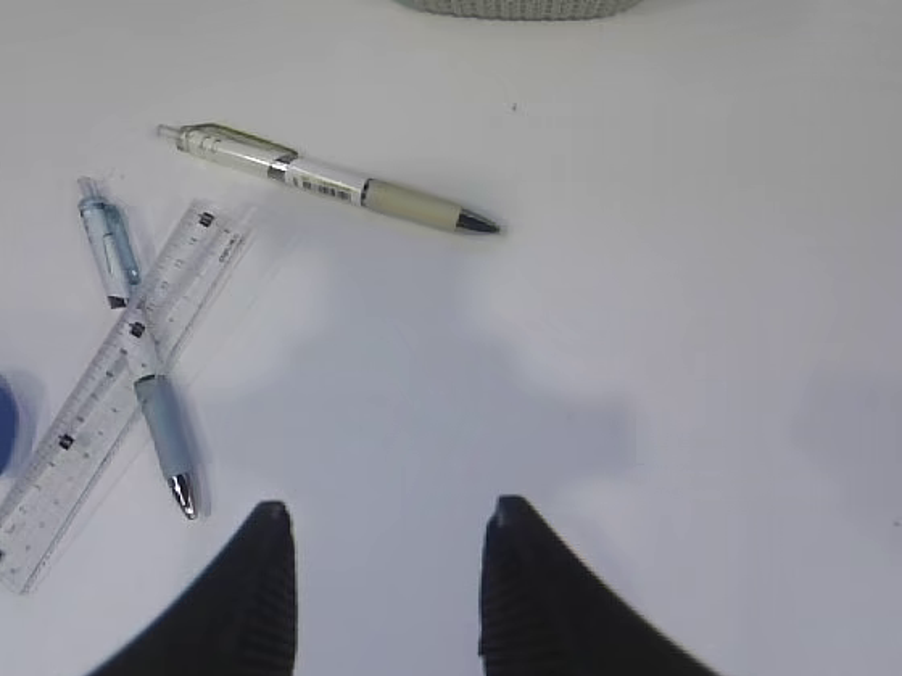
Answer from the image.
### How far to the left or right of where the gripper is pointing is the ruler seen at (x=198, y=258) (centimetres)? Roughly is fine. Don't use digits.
Seven centimetres to the left

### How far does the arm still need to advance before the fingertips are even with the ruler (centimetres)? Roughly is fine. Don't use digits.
Twenty-one centimetres

